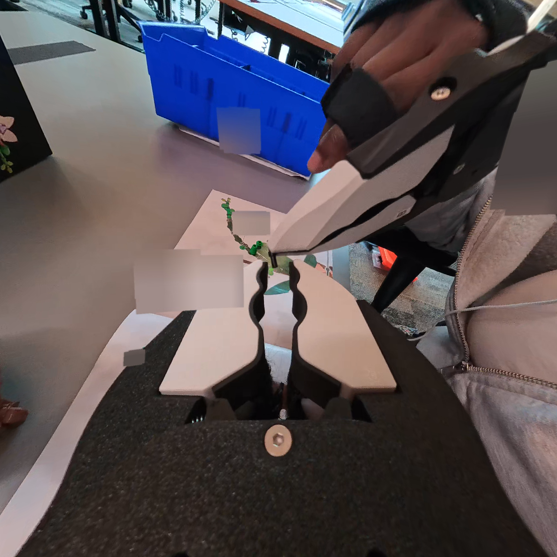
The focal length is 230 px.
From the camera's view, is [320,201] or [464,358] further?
[464,358]

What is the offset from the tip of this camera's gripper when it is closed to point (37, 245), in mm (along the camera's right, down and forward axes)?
(-206, -19, 55)

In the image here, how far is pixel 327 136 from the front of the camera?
0.401ft

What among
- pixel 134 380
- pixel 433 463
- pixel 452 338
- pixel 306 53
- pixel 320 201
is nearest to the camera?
pixel 433 463

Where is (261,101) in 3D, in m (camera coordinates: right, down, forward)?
(-0.023, -0.247, 0.328)

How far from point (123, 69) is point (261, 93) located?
37.0 centimetres

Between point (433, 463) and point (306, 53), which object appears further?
point (306, 53)

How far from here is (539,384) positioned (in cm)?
16.2

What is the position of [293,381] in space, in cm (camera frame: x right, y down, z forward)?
(0.5, 3.5, 8.0)

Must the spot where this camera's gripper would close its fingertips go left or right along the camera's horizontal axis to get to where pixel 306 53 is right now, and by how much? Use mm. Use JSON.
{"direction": "right", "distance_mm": 163}

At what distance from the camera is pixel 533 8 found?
3988 millimetres

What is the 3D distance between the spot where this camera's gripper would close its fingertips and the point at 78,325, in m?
0.16

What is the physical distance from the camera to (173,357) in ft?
0.24

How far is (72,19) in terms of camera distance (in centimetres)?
240.5

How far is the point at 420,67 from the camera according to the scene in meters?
0.10

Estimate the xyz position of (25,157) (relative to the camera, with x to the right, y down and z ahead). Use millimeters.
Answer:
(-260, -125, 240)

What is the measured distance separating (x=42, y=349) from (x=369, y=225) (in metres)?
0.23

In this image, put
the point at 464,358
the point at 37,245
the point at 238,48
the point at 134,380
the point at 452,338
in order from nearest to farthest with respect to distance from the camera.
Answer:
the point at 134,380 < the point at 37,245 < the point at 464,358 < the point at 452,338 < the point at 238,48

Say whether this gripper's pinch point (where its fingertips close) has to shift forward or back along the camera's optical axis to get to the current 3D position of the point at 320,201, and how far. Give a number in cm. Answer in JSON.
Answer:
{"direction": "back", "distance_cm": 3.8}

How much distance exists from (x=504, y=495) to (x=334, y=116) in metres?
0.14

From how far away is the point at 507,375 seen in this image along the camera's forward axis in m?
0.18

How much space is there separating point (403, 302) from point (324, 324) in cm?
142.9

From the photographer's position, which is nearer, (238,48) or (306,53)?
(238,48)

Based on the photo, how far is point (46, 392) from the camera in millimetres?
145

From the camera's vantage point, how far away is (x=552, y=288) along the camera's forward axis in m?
0.19

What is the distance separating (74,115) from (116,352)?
369mm

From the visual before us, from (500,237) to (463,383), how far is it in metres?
0.14
